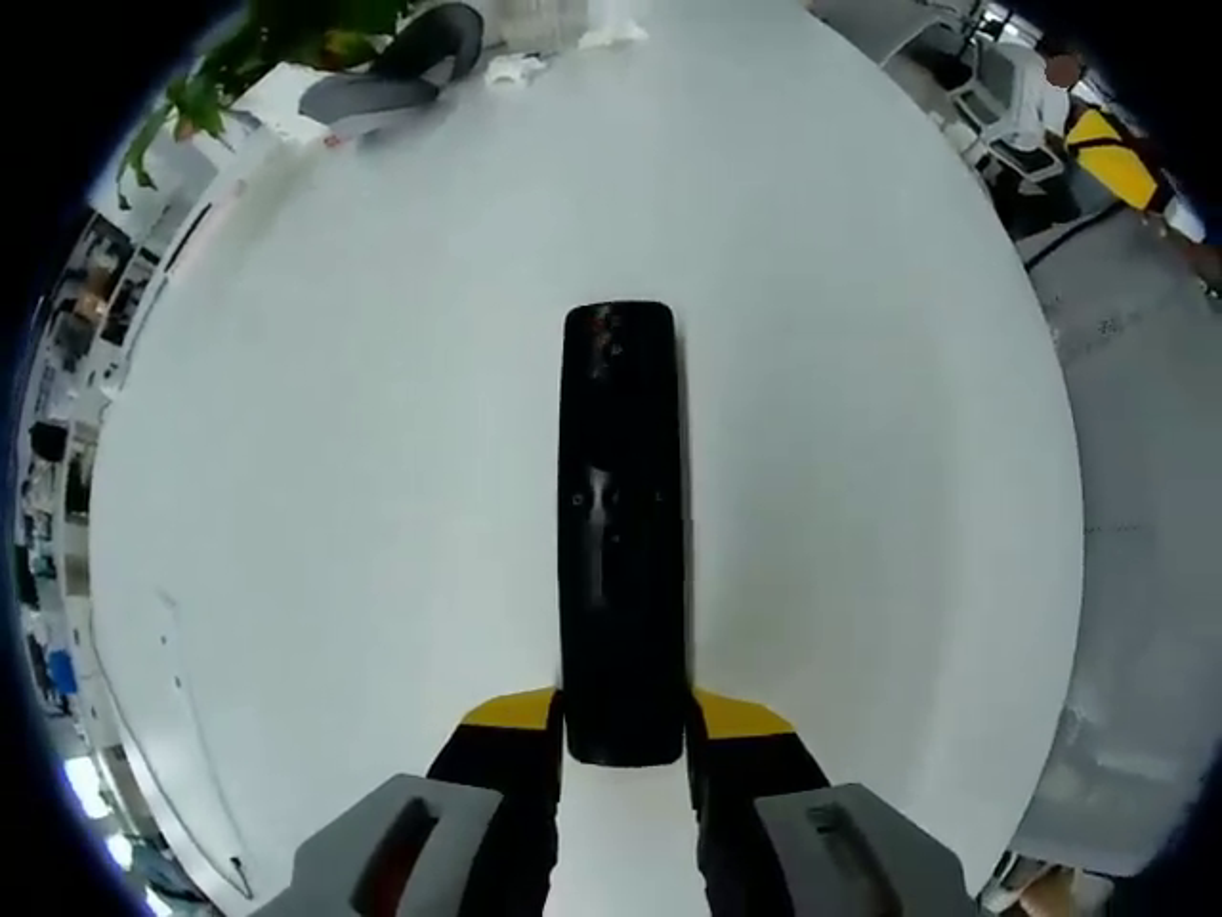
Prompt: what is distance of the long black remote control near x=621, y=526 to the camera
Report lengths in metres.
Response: 0.106

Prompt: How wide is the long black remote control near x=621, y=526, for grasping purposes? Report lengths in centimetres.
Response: 3.6

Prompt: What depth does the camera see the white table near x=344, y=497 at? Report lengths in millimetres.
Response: 131

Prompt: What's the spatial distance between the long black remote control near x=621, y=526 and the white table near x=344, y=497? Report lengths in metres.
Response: 0.115

